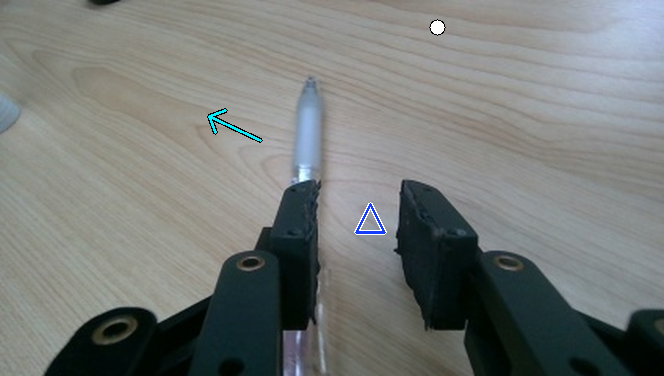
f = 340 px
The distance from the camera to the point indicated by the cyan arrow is 6.8 inches.
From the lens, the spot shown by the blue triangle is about 5.0 inches away.
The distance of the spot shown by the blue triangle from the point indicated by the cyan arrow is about 4.0 inches.
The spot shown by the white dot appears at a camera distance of 6.6 inches.
